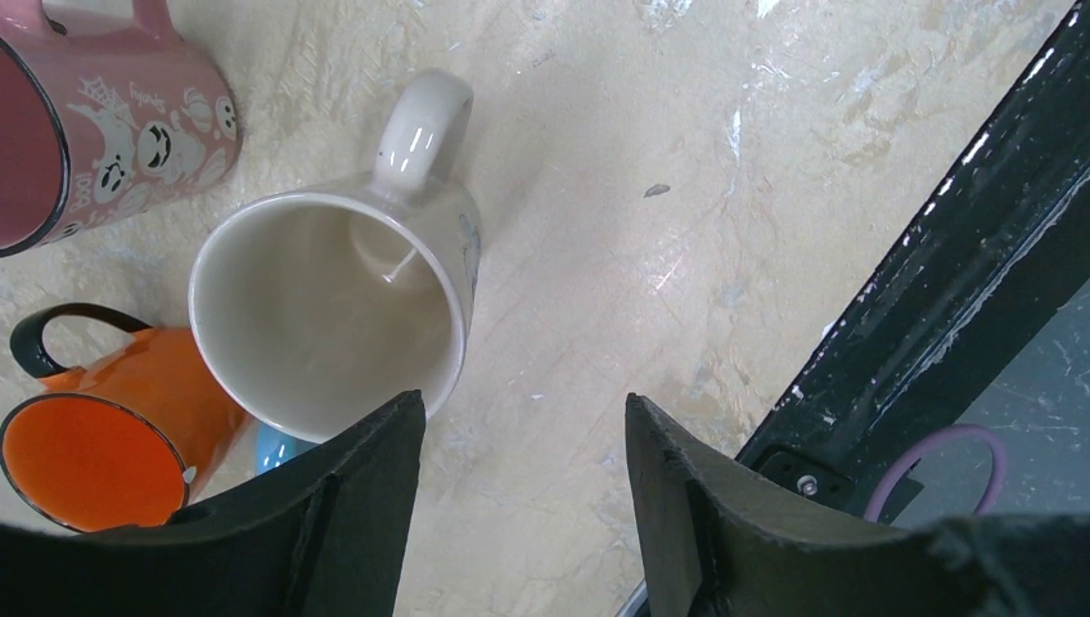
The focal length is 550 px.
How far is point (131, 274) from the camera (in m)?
0.319
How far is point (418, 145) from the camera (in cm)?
17.5
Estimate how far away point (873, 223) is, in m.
0.314
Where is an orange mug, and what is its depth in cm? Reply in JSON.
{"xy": [115, 442], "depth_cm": 27.6}
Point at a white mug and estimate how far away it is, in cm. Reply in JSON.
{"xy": [342, 334], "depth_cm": 23.5}
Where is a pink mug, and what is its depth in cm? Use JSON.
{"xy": [118, 122], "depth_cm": 20.2}
